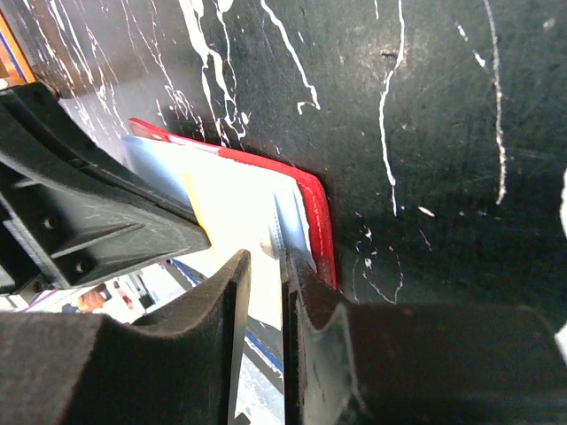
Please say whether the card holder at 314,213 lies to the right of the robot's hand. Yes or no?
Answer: Yes.
